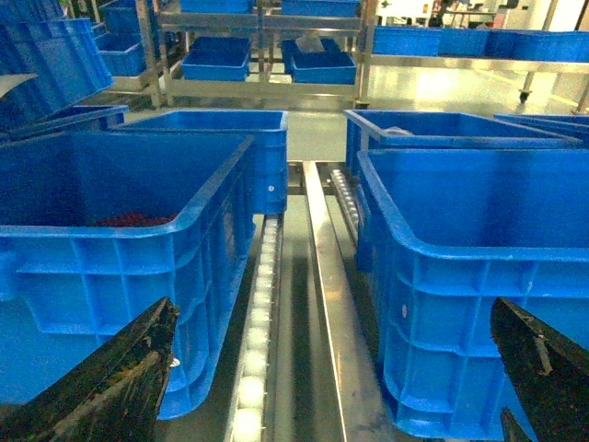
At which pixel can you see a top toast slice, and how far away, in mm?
I can't answer that: there isn't a top toast slice in the photo.
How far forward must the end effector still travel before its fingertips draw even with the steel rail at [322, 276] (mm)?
327 millimetres ahead.
